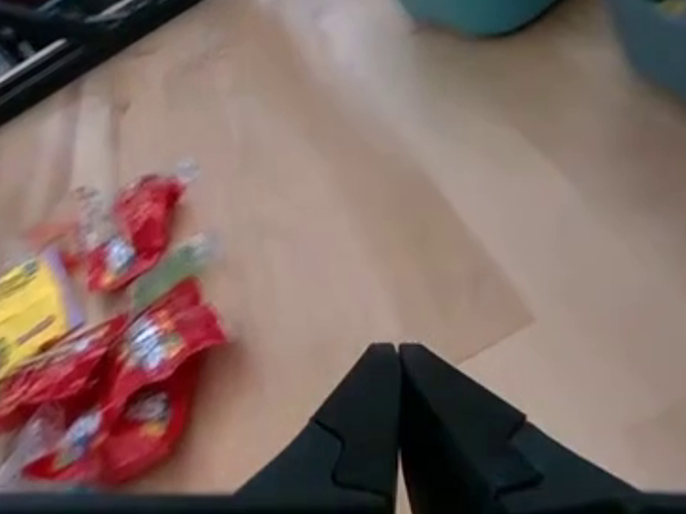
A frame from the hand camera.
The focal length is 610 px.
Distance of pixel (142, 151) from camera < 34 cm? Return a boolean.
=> false
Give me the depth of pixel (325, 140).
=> 37.2 cm
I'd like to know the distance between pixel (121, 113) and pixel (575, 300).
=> 44.6 cm
